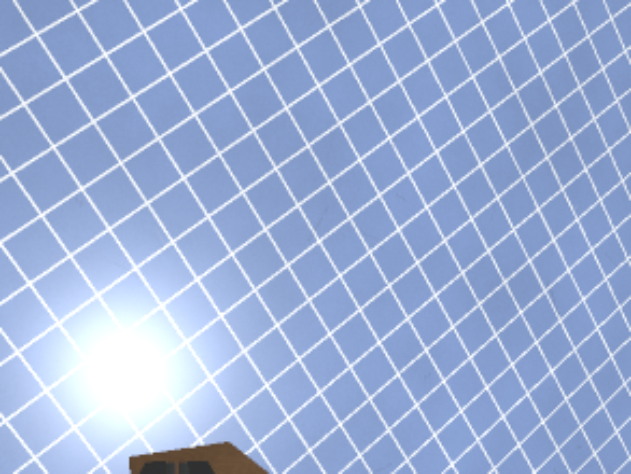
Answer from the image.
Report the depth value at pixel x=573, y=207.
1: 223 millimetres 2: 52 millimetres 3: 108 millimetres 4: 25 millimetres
1
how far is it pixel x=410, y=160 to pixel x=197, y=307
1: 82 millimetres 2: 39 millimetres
1
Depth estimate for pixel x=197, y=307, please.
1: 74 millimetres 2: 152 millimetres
2
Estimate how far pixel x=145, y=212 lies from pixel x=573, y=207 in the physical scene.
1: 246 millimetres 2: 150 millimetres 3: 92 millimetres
2
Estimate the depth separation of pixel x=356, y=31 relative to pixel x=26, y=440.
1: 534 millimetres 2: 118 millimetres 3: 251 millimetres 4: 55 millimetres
4
